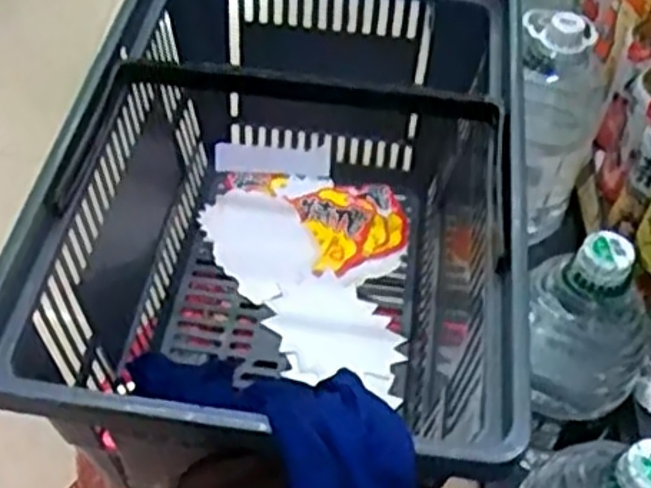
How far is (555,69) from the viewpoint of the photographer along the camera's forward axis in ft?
3.472

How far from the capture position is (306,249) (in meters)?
0.825

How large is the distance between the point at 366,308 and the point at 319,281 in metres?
0.052

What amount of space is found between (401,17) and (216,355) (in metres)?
0.348

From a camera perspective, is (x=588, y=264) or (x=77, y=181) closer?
(x=77, y=181)

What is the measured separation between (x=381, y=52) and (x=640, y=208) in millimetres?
406

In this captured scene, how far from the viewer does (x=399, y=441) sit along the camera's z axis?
442 mm

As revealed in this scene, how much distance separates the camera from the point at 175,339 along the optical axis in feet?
2.531

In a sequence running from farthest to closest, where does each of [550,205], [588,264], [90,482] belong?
[550,205] → [588,264] → [90,482]

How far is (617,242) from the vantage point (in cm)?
81.7

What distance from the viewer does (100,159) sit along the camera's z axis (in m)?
0.620

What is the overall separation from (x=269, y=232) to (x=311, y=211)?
51mm

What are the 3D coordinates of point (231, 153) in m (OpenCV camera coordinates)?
(-0.099, -0.095, 0.894)

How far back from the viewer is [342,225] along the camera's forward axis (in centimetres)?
84.9

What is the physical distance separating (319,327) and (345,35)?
27.1 centimetres

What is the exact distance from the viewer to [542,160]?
3.602 feet

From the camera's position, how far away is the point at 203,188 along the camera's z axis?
85.4 cm

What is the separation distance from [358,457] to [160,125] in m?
0.433

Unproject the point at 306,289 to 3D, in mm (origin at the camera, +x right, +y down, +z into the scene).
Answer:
(-18, 43, 808)

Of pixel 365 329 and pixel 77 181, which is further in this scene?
pixel 365 329

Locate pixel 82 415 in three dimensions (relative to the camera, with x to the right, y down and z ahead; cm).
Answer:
(-13.0, 9.2, 45.8)

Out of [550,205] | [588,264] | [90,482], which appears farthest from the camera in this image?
[550,205]
